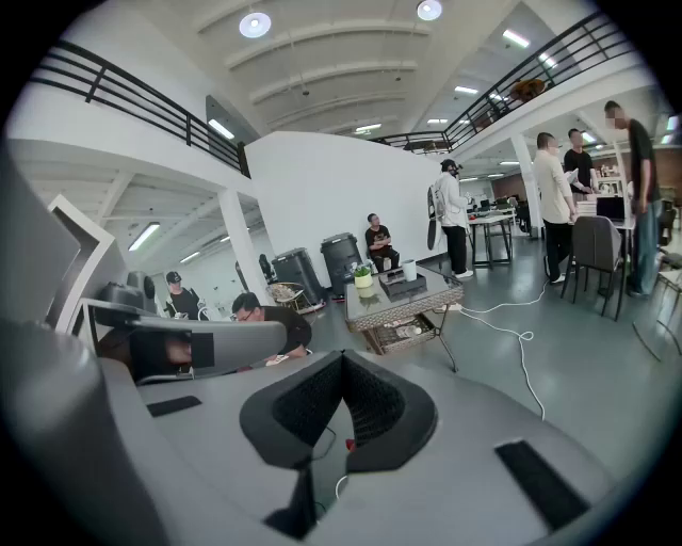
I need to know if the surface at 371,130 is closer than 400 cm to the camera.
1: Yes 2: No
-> 2
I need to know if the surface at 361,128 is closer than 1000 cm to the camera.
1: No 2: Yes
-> 2
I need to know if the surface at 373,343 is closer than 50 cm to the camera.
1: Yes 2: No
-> 2
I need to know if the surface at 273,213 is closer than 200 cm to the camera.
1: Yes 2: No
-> 2
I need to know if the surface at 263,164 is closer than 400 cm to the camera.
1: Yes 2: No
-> 1
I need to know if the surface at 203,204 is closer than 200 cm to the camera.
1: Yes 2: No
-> 2
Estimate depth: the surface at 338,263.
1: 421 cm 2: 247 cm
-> 2
